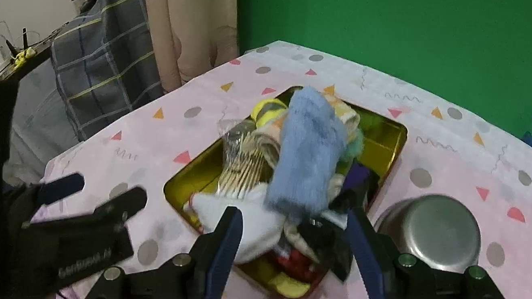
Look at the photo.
> Do you know how wide the blue towel @ (312, 135) is?
[a] 2.7 centimetres
[b] 7.6 centimetres
[c] 4.5 centimetres
c
> nearer the camera? the blue towel @ (312, 135) or the pink patterned cloth @ (455, 160)
[a] the blue towel
[b] the pink patterned cloth
a
